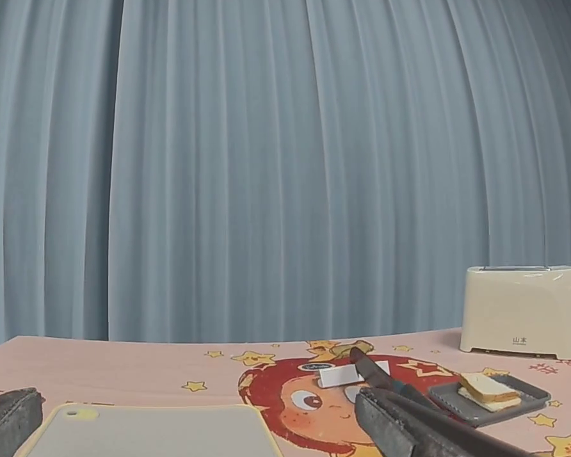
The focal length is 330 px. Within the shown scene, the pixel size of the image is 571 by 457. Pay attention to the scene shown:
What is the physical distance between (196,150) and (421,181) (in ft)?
3.04

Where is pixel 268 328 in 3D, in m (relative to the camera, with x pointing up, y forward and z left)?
(-0.369, 1.215, 0.054)

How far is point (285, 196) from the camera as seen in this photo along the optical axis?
1.25 m

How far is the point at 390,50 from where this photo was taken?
56.18 inches

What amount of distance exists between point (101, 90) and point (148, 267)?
2.357 ft

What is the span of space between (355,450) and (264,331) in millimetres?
924

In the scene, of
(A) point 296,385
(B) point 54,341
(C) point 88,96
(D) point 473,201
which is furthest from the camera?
(D) point 473,201

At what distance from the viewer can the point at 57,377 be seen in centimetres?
40.8

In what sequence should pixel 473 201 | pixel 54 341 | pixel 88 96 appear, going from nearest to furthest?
pixel 54 341
pixel 88 96
pixel 473 201

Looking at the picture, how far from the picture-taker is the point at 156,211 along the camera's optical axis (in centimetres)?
114.6

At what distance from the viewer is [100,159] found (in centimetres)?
109.5

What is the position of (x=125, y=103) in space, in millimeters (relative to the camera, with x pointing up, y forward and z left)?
(481, 1105, 575)

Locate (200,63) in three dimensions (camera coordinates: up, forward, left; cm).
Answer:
(66.2, 122.2, 30.9)

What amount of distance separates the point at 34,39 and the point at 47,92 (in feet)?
1.05

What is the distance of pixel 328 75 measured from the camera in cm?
133.1

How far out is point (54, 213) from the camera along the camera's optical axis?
1.04 meters

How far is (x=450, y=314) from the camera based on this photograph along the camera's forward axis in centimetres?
141.8

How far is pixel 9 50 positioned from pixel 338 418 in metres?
1.73

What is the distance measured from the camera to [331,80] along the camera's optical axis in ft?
4.37

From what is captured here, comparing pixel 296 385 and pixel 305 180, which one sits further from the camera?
pixel 305 180

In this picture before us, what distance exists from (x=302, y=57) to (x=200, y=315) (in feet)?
3.67

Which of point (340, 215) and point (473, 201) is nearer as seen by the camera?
point (340, 215)

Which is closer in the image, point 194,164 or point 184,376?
point 184,376
